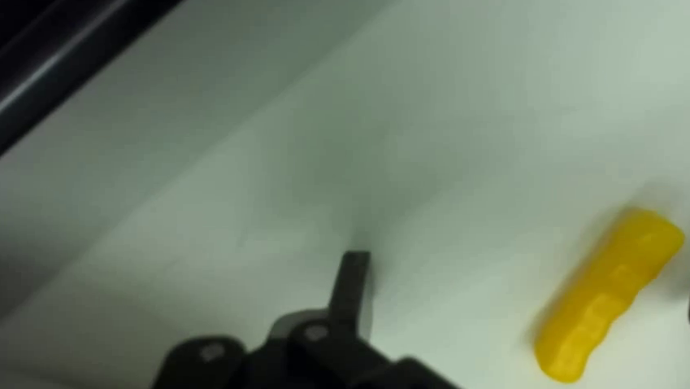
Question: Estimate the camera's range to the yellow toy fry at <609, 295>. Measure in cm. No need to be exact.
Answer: 16 cm

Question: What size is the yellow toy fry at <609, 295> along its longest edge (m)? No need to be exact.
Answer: 0.05 m

